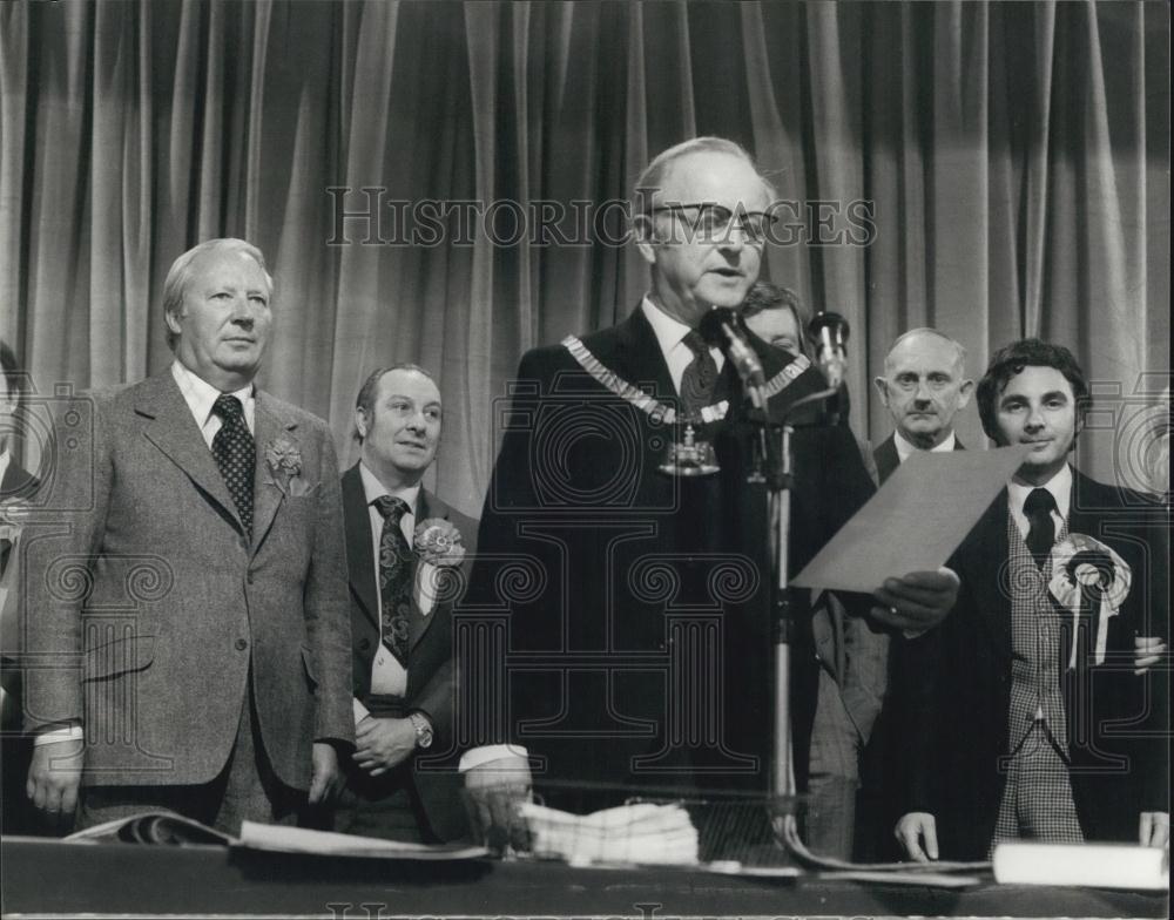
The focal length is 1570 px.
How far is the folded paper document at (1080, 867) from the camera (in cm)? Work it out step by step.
Edges: (991, 866), (1168, 868)
Actual size parallel to the image plane ≈ 34.7 cm
Apparent size = √((1168 − 991)² + (868 − 866)²) = 177 px
Distance = focal length × actual size / apparent size = 1570 × 34.7 / 177 = 307.8 cm
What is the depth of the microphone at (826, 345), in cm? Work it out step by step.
Edges: (831, 311), (831, 389)
Actual size parallel to the image plane ≈ 15.7 cm
Apparent size = 389 − 311 = 78 px
Distance = focal length × actual size / apparent size = 1570 × 15.7 / 78 = 316.0 cm
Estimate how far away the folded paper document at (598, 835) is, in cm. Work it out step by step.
Edges: (529, 834), (698, 834)
Actual size parallel to the image plane ≈ 25.7 cm
Apparent size = 698 − 529 = 169 px
Distance = focal length × actual size / apparent size = 1570 × 25.7 / 169 = 238.8 cm
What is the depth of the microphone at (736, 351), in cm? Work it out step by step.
Edges: (706, 313), (767, 410)
Actual size parallel to the image plane ≈ 24.1 cm
Apparent size = √((767 − 706)² + (410 − 313)²) = 115 px
Distance = focal length × actual size / apparent size = 1570 × 24.1 / 115 = 329.0 cm
